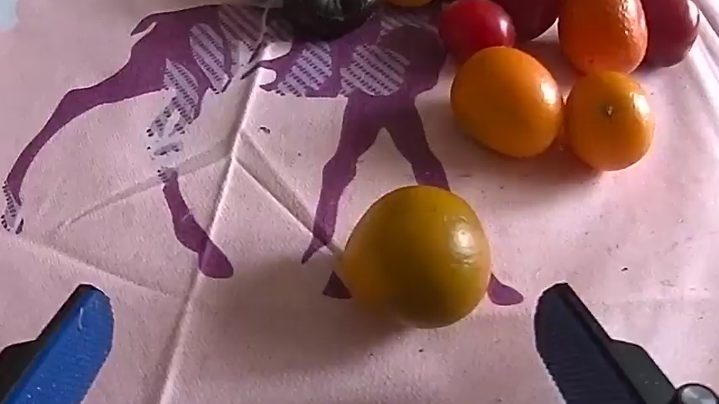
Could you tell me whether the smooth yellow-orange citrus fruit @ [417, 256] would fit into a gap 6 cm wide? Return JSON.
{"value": true}
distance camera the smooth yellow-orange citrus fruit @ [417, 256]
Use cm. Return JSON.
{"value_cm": 11.6}
